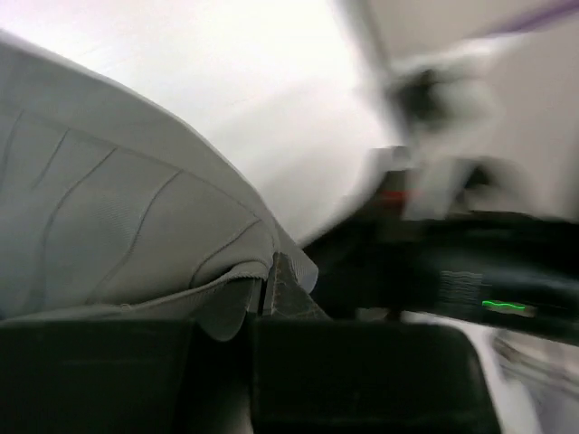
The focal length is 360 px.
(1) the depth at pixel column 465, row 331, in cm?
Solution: 59.5
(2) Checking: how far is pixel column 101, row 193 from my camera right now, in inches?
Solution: 8.7
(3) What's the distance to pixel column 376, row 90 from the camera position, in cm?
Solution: 46.8
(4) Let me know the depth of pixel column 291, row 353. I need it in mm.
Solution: 32
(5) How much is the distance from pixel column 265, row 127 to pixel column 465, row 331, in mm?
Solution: 482
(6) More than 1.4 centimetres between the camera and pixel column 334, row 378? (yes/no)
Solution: yes
